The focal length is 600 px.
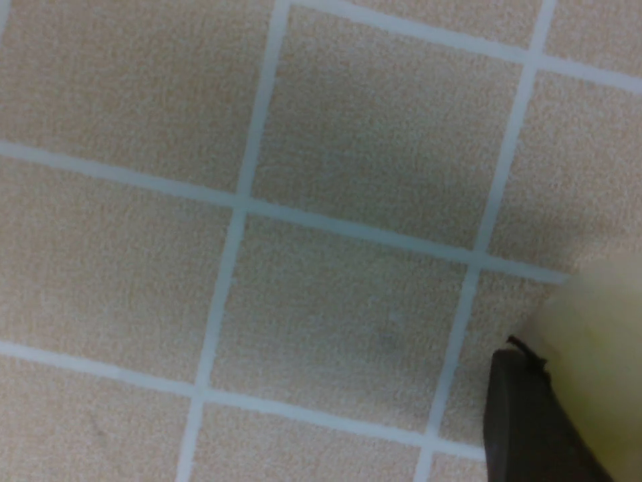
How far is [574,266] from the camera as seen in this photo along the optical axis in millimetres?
110

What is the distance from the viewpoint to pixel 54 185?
0.114m

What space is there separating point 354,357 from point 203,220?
0.038 m

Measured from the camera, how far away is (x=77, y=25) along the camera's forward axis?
110 millimetres

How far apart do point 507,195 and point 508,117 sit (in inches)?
0.55

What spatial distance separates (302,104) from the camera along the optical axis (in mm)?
109

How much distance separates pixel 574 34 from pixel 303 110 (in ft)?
0.164

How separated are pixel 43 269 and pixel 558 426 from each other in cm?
9.4

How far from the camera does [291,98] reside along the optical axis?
10.9cm

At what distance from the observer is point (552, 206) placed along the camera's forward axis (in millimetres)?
109

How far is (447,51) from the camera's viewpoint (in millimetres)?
107

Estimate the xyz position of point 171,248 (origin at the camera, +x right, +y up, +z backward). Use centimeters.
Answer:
(-2.7, -0.1, -11.4)

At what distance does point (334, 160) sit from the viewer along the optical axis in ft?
0.362

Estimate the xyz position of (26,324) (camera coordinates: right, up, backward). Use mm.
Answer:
(-55, -16, -117)

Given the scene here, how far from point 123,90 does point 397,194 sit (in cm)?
5.2

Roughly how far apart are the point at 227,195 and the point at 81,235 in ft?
0.091

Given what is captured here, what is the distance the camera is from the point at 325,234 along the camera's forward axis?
0.367 feet

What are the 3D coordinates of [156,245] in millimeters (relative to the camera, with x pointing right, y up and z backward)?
(-30, -1, -114)
